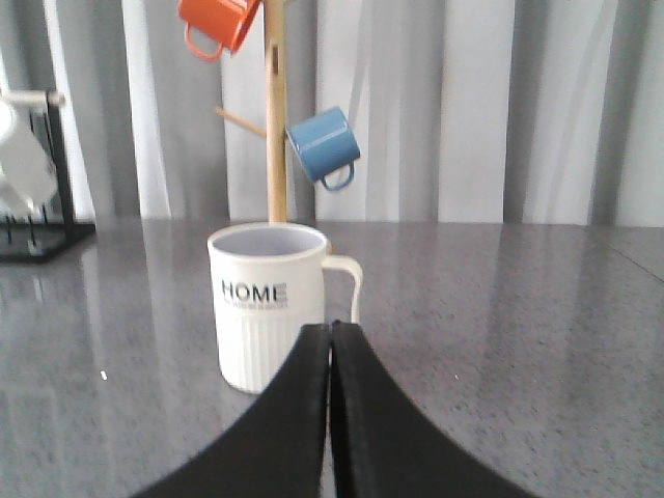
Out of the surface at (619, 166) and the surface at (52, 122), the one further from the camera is the surface at (619, 166).
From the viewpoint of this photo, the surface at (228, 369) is 355 millimetres away.
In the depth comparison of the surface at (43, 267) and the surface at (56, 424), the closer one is the surface at (56, 424).
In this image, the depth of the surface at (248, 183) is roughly 786 millimetres.
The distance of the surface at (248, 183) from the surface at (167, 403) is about 490 millimetres.
